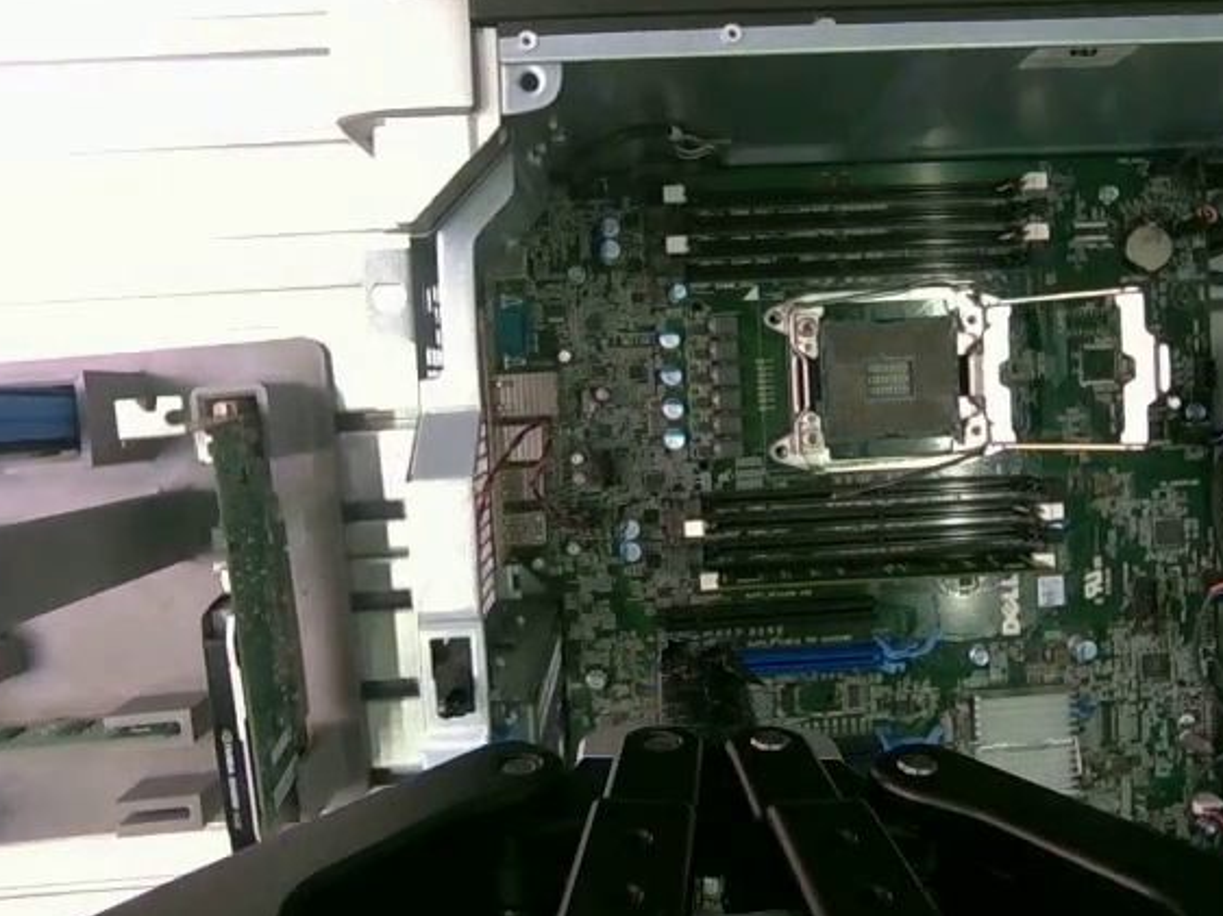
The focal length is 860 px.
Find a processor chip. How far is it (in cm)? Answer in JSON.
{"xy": [891, 373], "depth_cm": 36.0}
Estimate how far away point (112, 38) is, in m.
0.369
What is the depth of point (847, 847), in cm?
8.2
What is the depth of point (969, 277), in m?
0.359
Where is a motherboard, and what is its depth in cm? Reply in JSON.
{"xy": [847, 453], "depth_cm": 36.1}
